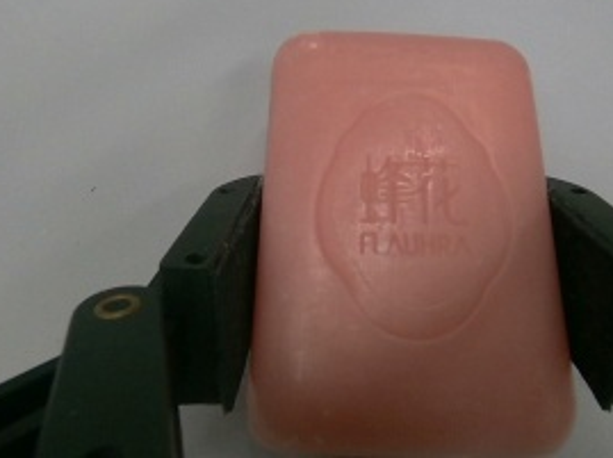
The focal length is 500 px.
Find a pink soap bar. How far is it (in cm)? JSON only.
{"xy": [409, 361], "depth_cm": 7.0}
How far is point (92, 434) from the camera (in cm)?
4.6
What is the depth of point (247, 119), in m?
0.12
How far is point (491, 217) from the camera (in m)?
0.08
